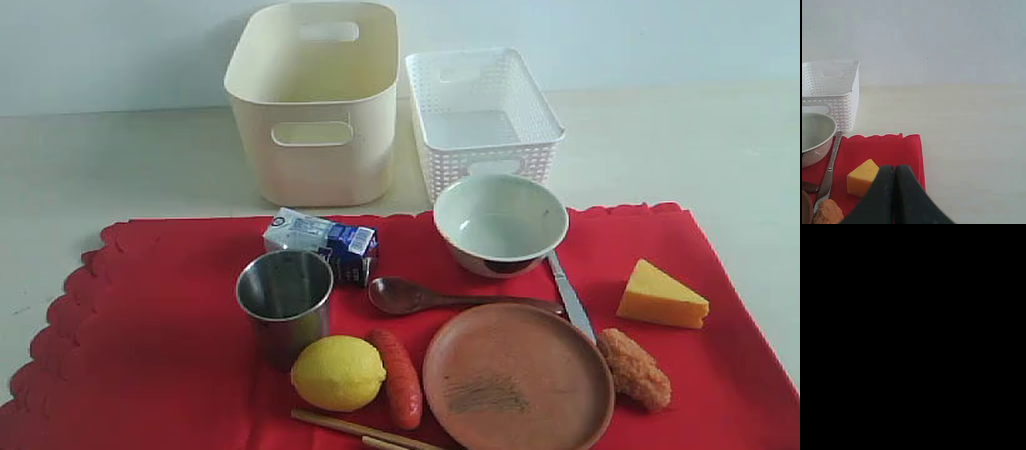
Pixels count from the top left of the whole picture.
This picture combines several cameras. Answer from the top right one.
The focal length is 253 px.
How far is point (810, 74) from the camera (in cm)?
65.7
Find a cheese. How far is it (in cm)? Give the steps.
Location: (862, 177)
Endpoints: (850, 193), (872, 160)
Size in pixels = sqrt((872 - 850)^2 + (193 - 160)^2) = 40 px
Physical size: about 5.5 cm
Depth = focal length * physical size / size in pixels = 253 * 5.5 / 40 = 34.8 cm
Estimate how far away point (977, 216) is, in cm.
33.0
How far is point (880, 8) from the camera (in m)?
0.613
